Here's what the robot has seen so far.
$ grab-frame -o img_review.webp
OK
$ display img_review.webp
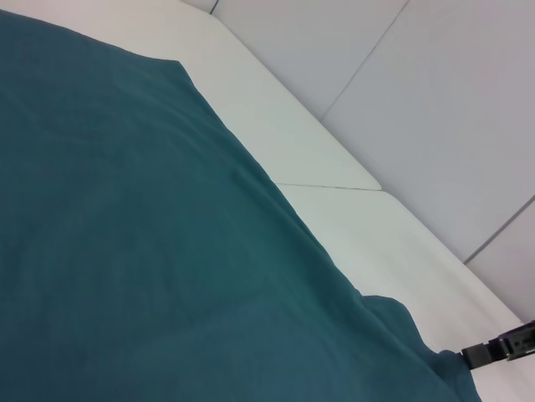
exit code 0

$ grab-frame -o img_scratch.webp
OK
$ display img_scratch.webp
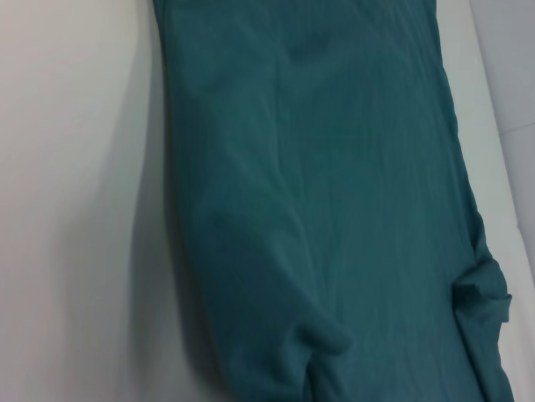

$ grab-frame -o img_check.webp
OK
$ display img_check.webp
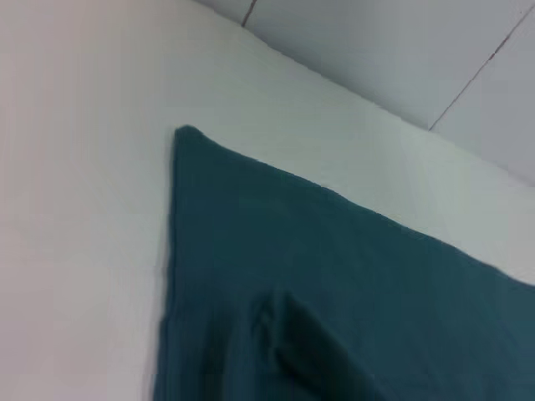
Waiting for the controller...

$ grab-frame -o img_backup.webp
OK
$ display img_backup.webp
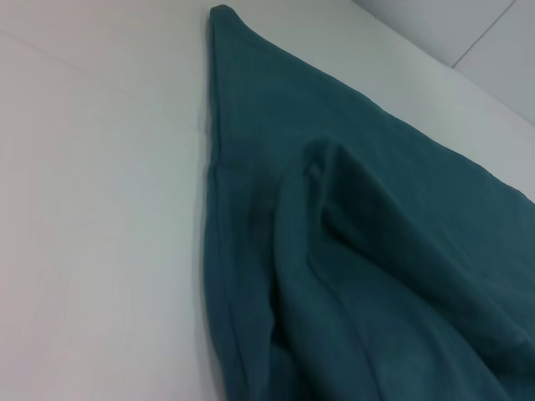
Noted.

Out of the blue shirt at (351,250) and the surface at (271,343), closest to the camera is the surface at (271,343).
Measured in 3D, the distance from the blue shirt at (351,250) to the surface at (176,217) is 12 cm.
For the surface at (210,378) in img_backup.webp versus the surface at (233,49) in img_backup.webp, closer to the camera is the surface at (210,378) in img_backup.webp.
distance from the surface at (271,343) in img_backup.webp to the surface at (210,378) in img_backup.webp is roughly 4 cm
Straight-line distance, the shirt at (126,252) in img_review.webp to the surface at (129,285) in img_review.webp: 3 cm.
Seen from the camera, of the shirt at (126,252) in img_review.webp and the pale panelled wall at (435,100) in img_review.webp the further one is the pale panelled wall.
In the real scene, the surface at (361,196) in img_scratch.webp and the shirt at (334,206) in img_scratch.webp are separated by 5 cm, point to point.
